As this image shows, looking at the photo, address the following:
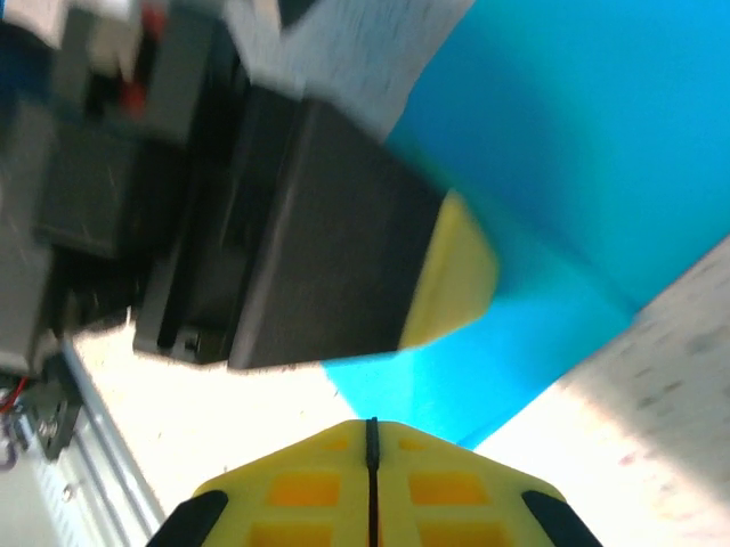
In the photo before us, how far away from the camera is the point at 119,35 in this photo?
70mm

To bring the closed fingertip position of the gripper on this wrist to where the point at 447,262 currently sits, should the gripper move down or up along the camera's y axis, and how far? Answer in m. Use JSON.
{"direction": "up", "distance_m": 0.038}

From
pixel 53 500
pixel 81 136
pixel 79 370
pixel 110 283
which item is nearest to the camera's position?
pixel 81 136

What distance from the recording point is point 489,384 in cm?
13.5

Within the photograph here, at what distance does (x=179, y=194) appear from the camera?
3.46 inches

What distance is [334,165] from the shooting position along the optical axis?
0.087 metres

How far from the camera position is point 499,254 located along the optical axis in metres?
0.133

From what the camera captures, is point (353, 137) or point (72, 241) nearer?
point (72, 241)

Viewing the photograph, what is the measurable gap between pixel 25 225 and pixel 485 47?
0.419ft

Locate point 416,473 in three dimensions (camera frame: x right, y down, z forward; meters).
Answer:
(0.008, 0.030, 0.069)

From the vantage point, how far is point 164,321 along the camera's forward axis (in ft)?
0.304

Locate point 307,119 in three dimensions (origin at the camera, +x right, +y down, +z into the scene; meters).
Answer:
(-0.011, -0.031, 0.086)

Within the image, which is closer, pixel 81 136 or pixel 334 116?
pixel 81 136

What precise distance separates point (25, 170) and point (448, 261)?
0.076m

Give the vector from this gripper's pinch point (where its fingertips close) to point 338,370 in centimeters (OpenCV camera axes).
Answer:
(-1.2, 0.1, 7.9)

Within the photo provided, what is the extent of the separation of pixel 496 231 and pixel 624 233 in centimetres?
3.4

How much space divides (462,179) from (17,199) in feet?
0.370

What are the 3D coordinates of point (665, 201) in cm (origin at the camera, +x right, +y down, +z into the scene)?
(7.3, -1.9, 10.8)

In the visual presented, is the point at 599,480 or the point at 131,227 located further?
the point at 599,480

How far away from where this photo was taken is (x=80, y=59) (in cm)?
7.0

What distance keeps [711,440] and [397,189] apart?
93 millimetres

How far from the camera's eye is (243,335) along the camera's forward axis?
0.090 metres

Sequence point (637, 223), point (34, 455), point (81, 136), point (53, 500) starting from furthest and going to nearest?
1. point (34, 455)
2. point (53, 500)
3. point (637, 223)
4. point (81, 136)

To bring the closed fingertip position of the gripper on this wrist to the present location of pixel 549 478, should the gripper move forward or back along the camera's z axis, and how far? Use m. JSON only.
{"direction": "forward", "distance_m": 0.031}

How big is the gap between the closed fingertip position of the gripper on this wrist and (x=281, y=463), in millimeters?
27

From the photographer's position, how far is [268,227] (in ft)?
0.293

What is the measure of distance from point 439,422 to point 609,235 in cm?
7.7
